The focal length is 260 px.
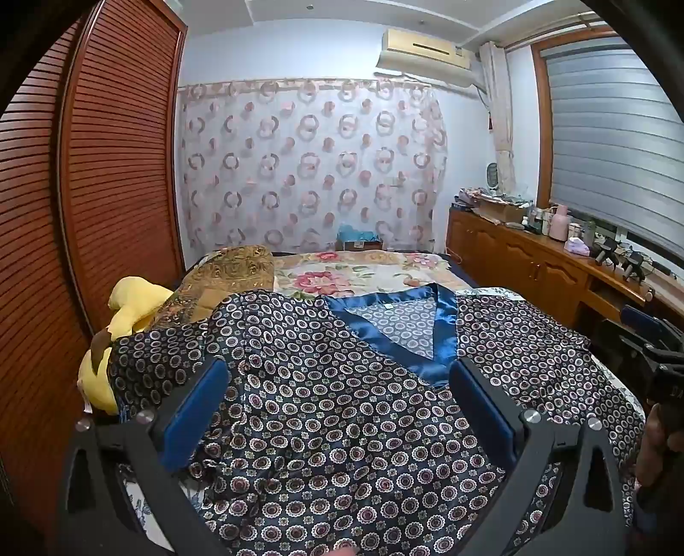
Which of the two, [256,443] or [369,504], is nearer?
[369,504]

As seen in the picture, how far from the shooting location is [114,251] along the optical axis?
65.0 cm

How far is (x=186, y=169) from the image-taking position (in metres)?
1.757

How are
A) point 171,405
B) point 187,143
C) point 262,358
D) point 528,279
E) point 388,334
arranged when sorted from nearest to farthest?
point 171,405
point 262,358
point 388,334
point 528,279
point 187,143

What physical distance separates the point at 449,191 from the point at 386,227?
0.703 metres

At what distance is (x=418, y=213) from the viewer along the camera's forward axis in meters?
2.169

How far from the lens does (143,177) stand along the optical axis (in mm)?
783

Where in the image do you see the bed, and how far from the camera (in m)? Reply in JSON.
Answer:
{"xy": [368, 274], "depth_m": 1.333}

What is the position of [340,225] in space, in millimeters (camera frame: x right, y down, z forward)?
(7, -497, 2162)

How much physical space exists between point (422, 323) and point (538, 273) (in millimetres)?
1342

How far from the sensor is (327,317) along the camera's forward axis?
0.396m

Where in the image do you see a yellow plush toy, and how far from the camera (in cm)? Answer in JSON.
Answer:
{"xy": [128, 308], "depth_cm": 44.8}

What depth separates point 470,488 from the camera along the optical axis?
0.504ft

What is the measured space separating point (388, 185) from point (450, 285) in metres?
1.187

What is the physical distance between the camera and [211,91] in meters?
1.521

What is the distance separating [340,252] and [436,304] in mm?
1165

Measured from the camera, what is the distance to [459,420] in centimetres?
22.8

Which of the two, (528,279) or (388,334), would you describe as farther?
(528,279)

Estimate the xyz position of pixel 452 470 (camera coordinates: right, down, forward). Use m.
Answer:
(0.100, 0.164, 0.174)
